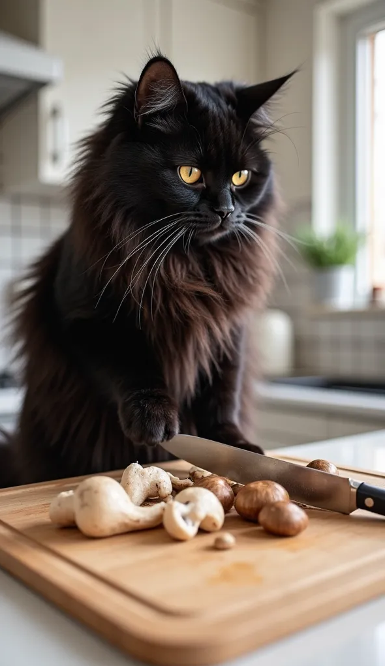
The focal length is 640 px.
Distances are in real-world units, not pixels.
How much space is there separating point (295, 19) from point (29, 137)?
136 cm

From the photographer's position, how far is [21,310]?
1220 mm

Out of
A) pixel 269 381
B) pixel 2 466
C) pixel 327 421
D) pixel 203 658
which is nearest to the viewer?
pixel 203 658

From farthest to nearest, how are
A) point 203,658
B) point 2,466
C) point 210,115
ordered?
point 2,466 > point 210,115 > point 203,658

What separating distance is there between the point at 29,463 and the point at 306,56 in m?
2.39

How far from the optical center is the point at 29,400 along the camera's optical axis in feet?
3.93

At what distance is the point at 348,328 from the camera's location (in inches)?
107

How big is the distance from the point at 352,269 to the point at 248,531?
88.5 inches

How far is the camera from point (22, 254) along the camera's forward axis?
2848 mm

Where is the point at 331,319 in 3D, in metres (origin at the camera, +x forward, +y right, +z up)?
(2.78, 0.60, 0.06)

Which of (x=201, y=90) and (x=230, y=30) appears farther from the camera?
(x=230, y=30)

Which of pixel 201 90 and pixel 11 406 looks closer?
pixel 201 90

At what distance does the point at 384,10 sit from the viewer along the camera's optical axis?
8.67 ft

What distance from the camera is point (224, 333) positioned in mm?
1115

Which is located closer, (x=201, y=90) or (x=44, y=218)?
(x=201, y=90)

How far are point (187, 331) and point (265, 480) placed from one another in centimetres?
36

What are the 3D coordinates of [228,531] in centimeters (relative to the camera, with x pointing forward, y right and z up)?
(67, 4, -21)

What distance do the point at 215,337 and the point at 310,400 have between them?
1.05 m

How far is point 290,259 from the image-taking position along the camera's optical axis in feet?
9.94

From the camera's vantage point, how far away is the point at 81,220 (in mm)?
1027

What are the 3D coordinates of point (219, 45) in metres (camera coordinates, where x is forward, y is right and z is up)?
(2.93, 0.12, 1.32)

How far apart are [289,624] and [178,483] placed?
0.35 meters

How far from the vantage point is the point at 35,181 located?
2.50 metres
